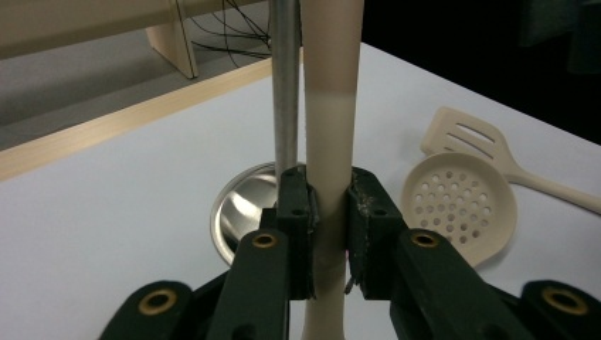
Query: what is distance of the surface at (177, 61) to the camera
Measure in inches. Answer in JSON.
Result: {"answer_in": 70.8}
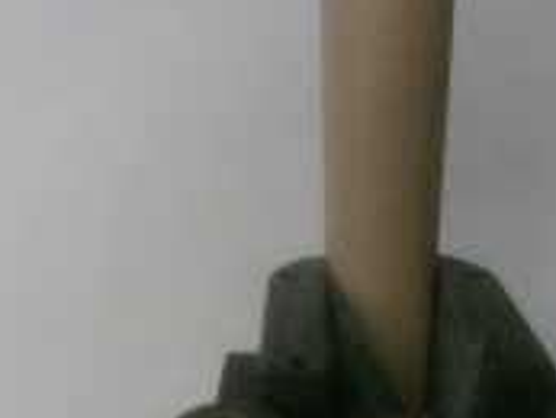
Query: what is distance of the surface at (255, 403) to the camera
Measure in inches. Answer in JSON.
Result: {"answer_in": 3.0}
